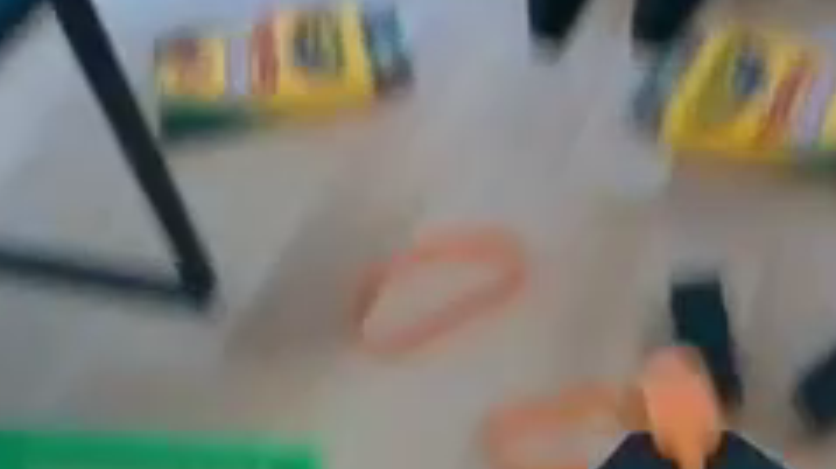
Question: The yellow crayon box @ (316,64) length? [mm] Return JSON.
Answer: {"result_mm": 114}

